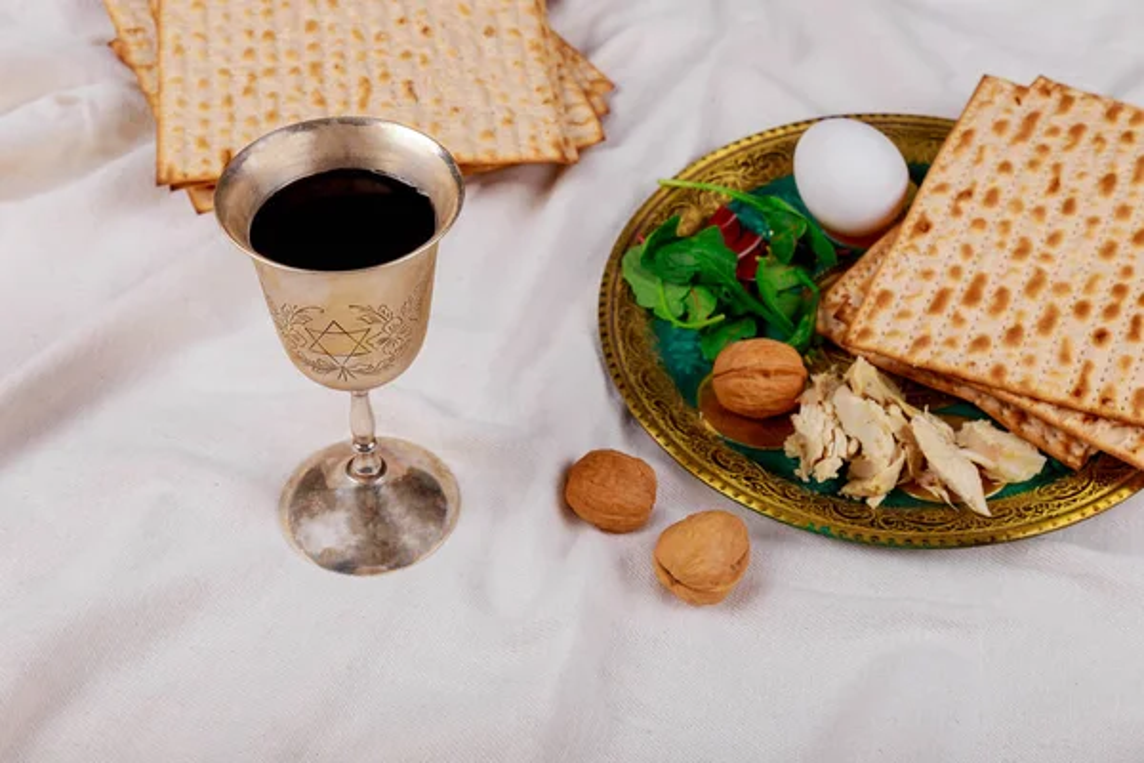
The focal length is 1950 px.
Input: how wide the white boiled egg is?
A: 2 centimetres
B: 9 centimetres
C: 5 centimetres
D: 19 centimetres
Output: C
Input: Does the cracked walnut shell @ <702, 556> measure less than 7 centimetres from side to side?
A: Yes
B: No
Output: A
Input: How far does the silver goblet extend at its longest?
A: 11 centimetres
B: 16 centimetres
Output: B
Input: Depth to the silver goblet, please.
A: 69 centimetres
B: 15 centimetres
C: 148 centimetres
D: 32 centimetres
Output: A
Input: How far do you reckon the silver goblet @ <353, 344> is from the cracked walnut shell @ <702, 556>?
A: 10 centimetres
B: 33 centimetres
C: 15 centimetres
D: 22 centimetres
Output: C
